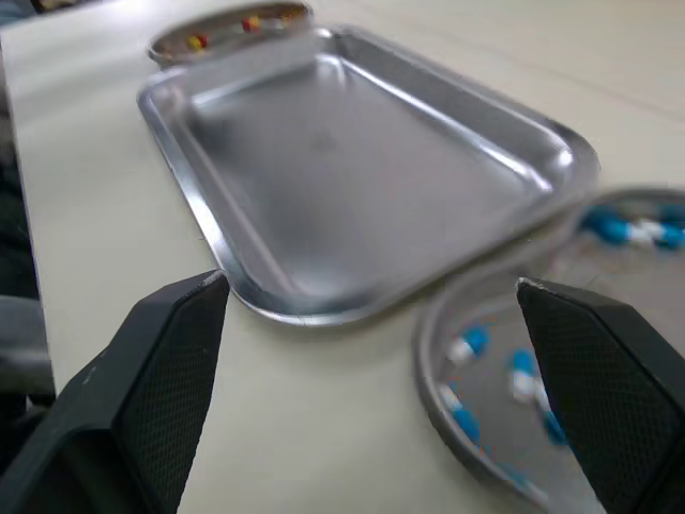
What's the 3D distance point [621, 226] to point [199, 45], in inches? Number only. 18.9
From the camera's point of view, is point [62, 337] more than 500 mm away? No.
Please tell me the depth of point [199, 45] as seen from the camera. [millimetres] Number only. 491
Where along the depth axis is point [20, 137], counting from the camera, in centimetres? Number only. 39.3
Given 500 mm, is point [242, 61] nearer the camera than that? Yes.
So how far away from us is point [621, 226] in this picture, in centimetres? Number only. 21.0
